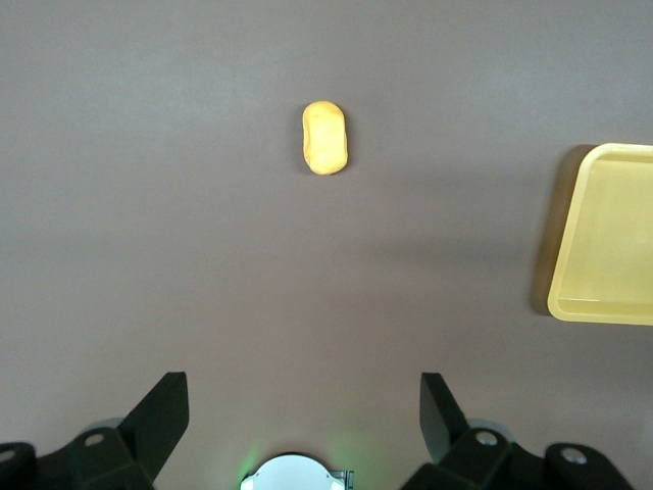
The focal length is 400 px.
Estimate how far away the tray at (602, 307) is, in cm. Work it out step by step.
Actual size ~ 26.3 cm
Opposite edges: (599, 146), (599, 322)
Size in pixels = 322 - 146 = 176 px
Distance = focal length * actual size / size in pixels = 400 * 26.3 / 176 = 59.8 cm
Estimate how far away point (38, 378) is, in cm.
65.3
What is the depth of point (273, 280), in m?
0.599
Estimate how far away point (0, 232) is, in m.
0.584
